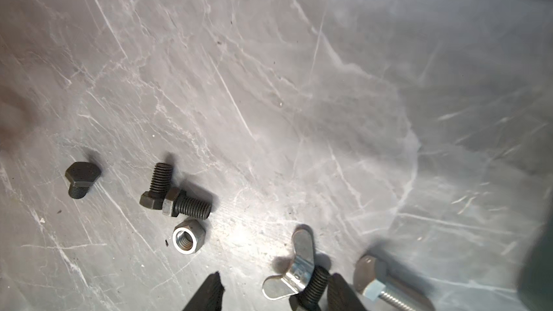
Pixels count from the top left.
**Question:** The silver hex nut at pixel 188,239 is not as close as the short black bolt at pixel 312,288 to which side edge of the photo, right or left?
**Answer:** right

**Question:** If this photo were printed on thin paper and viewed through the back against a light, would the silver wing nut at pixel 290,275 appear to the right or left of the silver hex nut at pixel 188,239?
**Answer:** left

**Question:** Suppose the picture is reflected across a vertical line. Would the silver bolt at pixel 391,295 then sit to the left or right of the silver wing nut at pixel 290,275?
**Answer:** left

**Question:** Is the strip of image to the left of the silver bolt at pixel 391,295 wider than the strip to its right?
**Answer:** yes

